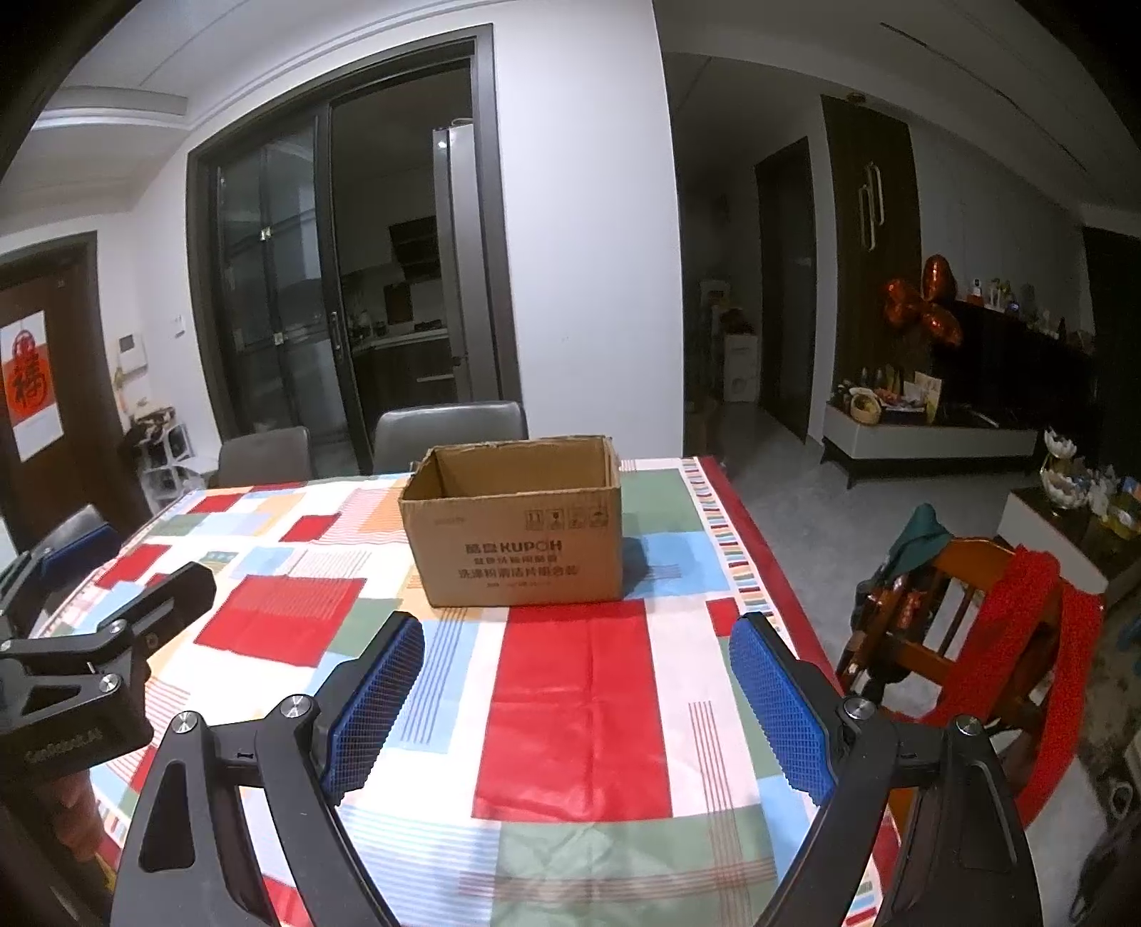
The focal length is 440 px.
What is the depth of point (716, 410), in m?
3.400
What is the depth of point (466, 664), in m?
0.425
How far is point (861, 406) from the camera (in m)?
1.983
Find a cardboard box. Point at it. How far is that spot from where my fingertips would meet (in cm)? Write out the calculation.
Where the fingertips would meet: pixel (581, 612), depth ≈ 12.9 cm
Cardboard box: pixel (513, 523), depth ≈ 44.5 cm
Forward = object depth - fingertip depth = 44.5 - 12.9 = 31.6 cm
Right of the fingertips ≈ -6.7 cm
Down from the fingertips ≈ -0.4 cm
Distance = √(forward² + right² + down²) = √(31.6² + (-6.7)² + (-0.4)²) = 32.3 cm
